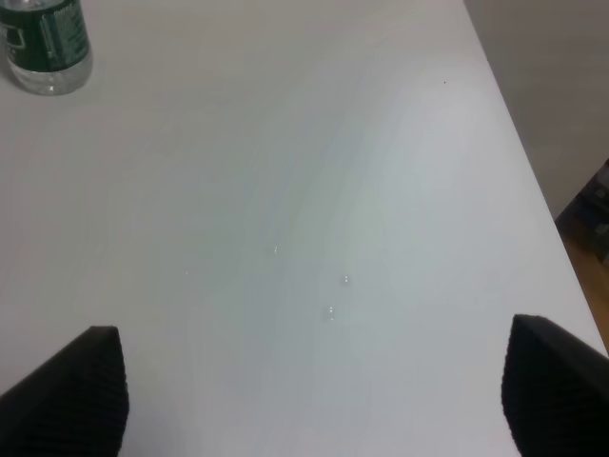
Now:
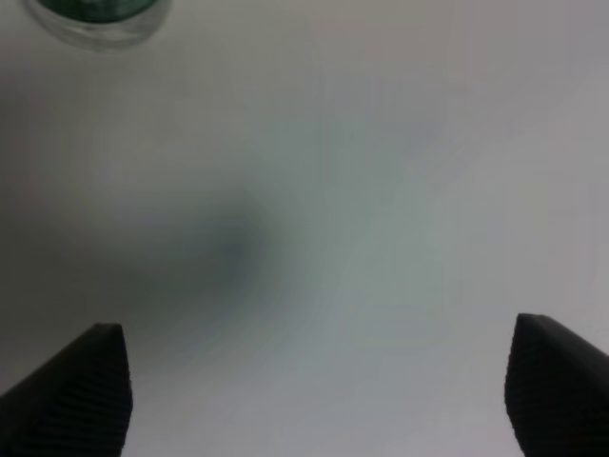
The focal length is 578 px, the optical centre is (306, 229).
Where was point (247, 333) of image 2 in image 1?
[171, 183]
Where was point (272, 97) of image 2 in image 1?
[163, 92]
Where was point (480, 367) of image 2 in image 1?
[296, 180]
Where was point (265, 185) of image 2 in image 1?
[168, 126]
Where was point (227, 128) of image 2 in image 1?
[142, 107]
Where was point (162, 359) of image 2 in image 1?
[130, 198]
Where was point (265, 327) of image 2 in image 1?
[180, 180]
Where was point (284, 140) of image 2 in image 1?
[173, 107]
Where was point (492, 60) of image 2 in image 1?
[277, 60]
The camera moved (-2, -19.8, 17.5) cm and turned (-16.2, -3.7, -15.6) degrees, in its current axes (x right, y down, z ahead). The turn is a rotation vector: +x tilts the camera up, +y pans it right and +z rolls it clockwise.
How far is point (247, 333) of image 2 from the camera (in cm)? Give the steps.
Match in image 1: (171, 183)
Lens distortion: small
Without the rotation = (171, 183) rotated by (16.2, 3.7, 15.6) degrees = (243, -19)
Shift in y = -19 − 333 = -352 px
Pixels from centre = -19 − 229 = -248 px
Depth = (focal length × move down − pixels from centre × move ahead) ÷ shift = (578 × (-19.8) − (-248) × 17.5) ÷ (-352) = (-11444.4 − (-4340)) ÷ (-352) = -7104.4 ÷ (-352) = 20.2 cm
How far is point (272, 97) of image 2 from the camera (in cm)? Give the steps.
Match in image 1: (163, 92)
Lens distortion: small
Without the rotation = (163, 92) rotated by (16.2, 3.7, 15.6) degrees = (257, -128)
Shift in y = -128 − 97 = -225 px
Pixels from centre = -128 − 229 = -357 px
Depth = (focal length × move down − pixels from centre × move ahead) ÷ shift = (578 × (-19.8) − (-357) × 17.5) ÷ (-225) = (-11444.4 − (-6247.5)) ÷ (-225) = -5196.9 ÷ (-225) = 23.1 cm
